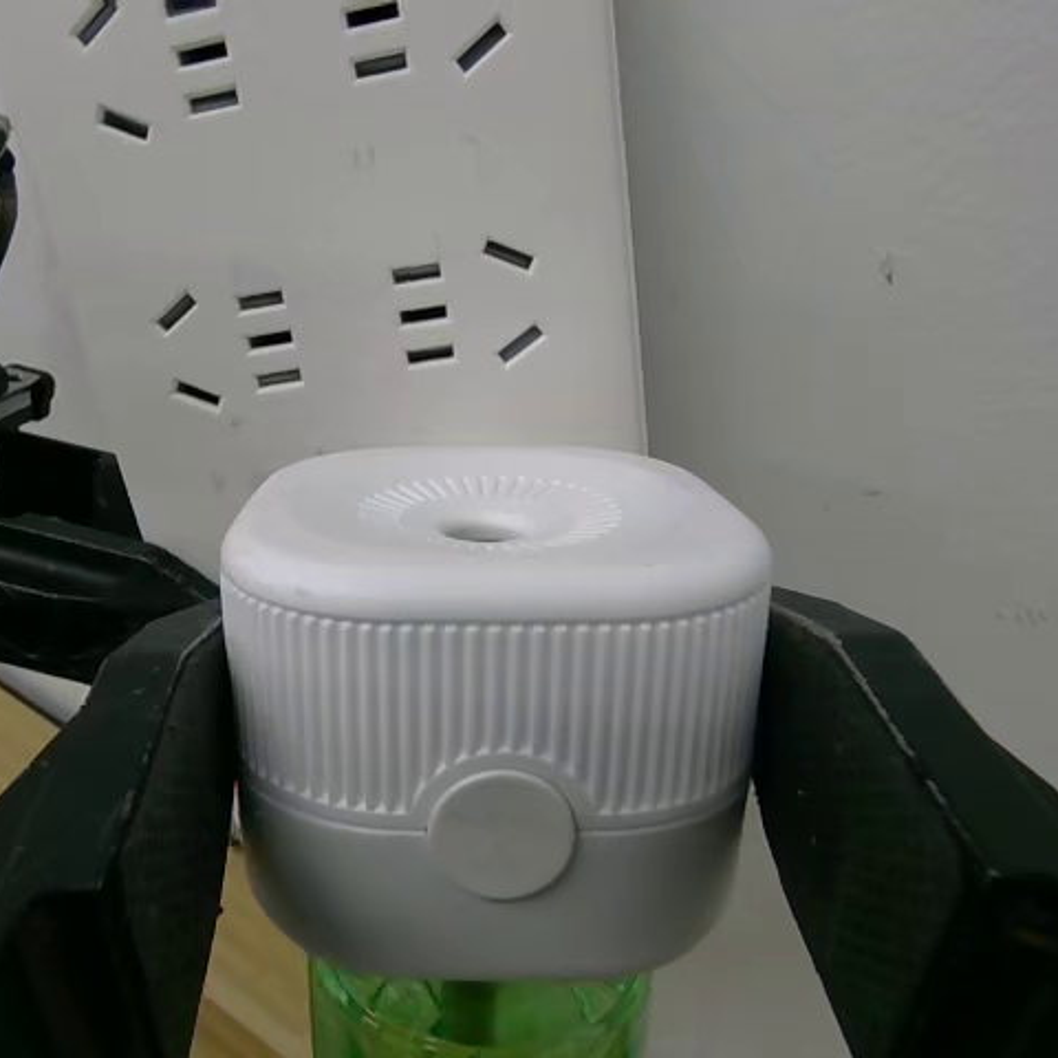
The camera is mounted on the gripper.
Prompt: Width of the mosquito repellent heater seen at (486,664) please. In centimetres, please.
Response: 5.0 cm

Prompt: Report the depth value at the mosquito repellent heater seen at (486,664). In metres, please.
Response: 0.073 m

